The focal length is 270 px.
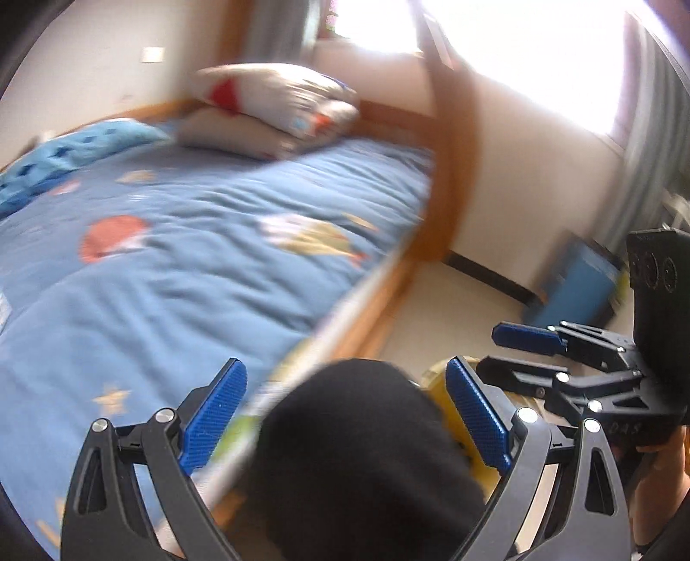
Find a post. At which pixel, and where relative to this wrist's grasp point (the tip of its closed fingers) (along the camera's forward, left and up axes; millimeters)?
(448, 142), offset (323, -209, 332)

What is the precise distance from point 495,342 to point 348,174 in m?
0.543

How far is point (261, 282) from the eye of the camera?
0.966 feet

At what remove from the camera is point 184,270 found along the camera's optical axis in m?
0.277

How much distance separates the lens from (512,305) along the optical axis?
1069 mm

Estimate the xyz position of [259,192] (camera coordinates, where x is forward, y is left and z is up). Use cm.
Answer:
(45.1, 15.9, 17.8)

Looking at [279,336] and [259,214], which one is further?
[259,214]

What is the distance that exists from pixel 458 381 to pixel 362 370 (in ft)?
0.351

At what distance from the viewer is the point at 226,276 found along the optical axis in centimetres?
28.8

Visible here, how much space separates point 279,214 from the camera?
41.6 centimetres

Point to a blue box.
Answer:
(578, 289)

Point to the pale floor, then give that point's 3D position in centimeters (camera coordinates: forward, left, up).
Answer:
(465, 311), at (97.7, -47.5, -9.1)

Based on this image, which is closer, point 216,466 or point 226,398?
point 226,398

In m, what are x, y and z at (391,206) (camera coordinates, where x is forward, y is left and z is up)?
(0.514, -0.093, 0.166)

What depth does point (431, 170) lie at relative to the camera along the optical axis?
505 millimetres

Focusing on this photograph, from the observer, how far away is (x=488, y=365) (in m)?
0.124

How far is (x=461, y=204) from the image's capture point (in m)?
0.517

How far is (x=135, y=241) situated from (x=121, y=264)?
0.206 ft

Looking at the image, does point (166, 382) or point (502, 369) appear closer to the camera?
point (502, 369)

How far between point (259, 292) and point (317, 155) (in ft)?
1.838
